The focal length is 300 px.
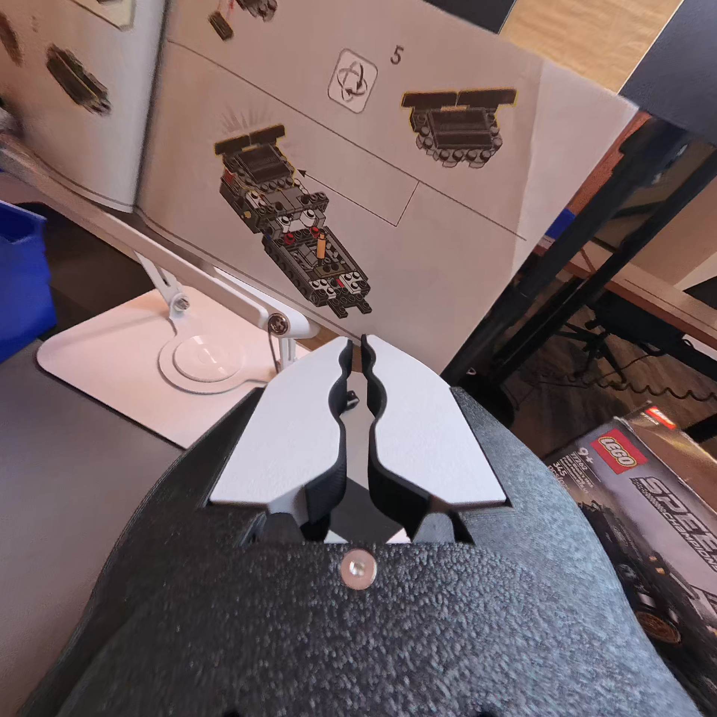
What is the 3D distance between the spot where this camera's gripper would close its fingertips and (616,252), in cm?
122.7

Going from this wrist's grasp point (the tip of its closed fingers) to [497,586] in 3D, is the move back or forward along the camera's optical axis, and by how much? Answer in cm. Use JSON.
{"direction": "back", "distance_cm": 9.7}

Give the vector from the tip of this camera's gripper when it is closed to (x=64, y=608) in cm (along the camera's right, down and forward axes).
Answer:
(-16.4, 14.8, 2.4)

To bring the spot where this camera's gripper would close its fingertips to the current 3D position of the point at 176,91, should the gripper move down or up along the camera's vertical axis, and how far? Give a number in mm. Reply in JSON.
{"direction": "up", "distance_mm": 107}

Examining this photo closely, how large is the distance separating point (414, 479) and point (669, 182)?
2962mm

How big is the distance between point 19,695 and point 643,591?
16.51 inches

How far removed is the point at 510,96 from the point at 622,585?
1.245ft

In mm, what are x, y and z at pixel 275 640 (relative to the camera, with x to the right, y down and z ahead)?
(-12, 39, 42)

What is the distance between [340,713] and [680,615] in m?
0.36

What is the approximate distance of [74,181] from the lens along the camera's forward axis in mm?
149

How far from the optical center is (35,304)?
0.25 meters

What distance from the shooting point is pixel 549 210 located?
11.1 cm

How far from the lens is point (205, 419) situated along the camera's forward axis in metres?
0.27

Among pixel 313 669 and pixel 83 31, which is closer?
pixel 313 669

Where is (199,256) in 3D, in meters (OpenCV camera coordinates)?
(-0.081, -0.052, 0.154)

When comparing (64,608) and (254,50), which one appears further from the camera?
(64,608)

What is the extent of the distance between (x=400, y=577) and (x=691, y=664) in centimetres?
37.1

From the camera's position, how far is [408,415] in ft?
0.28

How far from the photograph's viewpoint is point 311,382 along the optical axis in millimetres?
98

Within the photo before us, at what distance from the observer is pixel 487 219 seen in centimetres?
11.6

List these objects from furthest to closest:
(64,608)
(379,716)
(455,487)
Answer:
(64,608), (455,487), (379,716)

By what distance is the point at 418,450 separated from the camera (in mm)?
75

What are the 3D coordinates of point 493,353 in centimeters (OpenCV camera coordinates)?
(84.8, -3.2, 188.5)

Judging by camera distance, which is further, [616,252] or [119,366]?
[616,252]

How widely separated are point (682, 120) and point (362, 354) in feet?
0.81

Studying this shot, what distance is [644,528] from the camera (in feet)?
0.80

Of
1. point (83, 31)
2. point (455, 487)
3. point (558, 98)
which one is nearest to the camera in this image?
point (455, 487)
